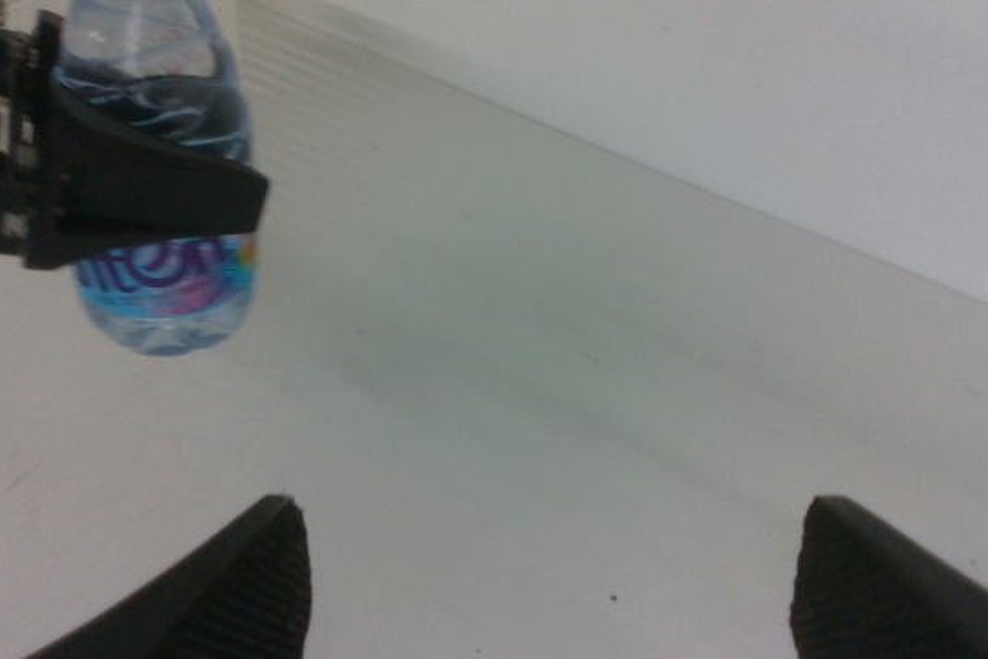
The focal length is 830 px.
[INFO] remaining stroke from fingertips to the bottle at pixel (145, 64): 183 mm
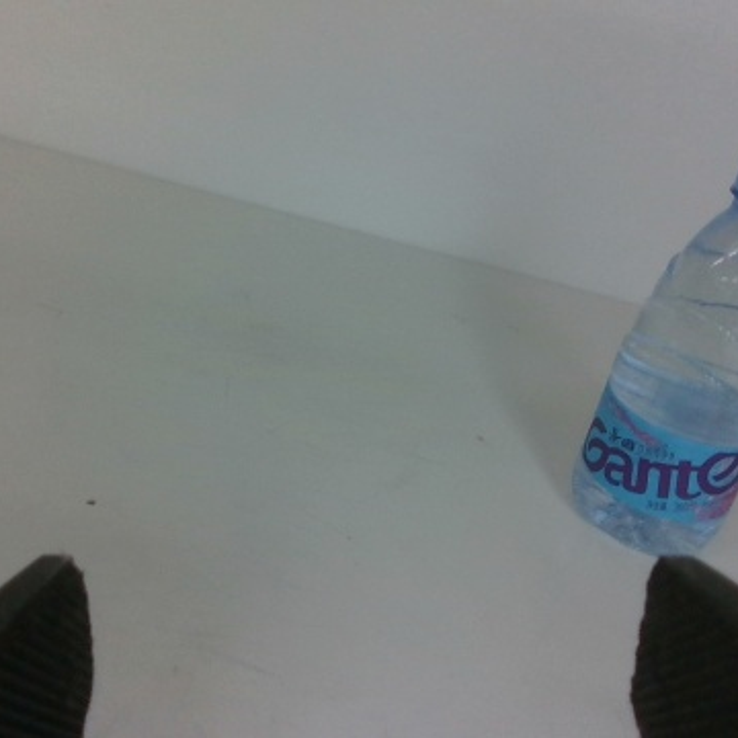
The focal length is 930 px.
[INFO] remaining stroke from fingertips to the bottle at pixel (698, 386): 229 mm
